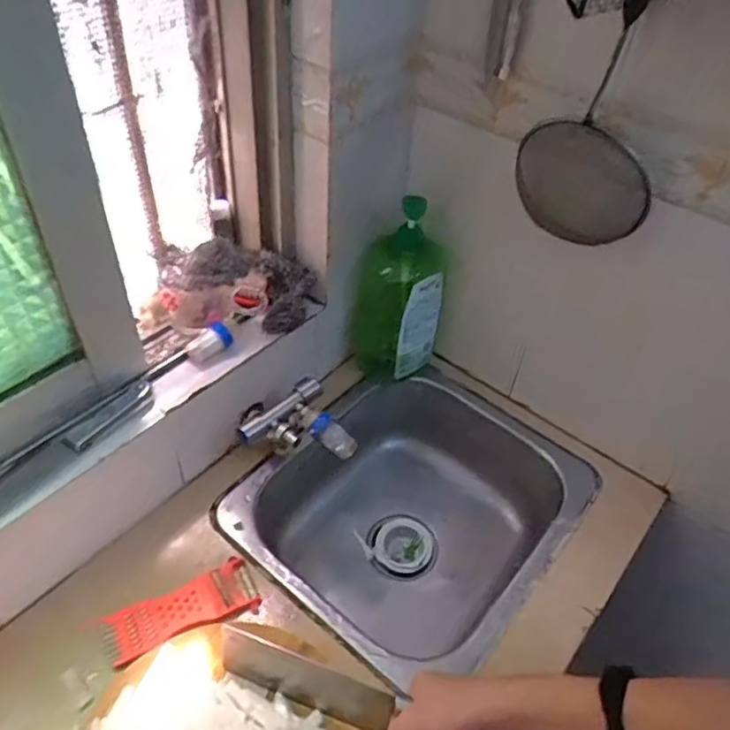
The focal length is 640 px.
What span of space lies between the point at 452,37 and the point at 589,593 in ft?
2.13

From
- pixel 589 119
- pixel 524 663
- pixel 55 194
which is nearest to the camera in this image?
pixel 55 194

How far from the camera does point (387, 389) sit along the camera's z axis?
37.89 inches

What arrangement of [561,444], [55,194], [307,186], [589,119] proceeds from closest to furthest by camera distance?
[55,194], [589,119], [307,186], [561,444]

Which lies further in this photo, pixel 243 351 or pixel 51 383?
pixel 243 351

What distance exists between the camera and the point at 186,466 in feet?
2.73

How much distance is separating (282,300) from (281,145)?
0.20 meters

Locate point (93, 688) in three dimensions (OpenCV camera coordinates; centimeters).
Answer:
(-28.3, 33.7, 66.1)

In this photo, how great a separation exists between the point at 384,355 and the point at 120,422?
0.38 m

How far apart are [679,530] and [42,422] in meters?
0.77

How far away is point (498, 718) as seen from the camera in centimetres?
51.9

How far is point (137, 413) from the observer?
2.407ft

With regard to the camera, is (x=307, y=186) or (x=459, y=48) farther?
(x=307, y=186)

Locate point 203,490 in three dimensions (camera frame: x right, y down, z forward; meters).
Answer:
(-0.210, 0.163, 0.829)

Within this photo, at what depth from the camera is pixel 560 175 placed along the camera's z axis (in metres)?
0.67

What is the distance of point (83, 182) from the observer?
572mm

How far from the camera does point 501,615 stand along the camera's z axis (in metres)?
0.74

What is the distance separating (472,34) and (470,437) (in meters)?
0.56

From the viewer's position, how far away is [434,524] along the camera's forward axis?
0.97m

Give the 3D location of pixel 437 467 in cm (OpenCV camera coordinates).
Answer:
(11.4, 16.1, 99.1)

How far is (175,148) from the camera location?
784 millimetres

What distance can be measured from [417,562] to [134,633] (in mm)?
416

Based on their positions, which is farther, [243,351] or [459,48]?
[243,351]
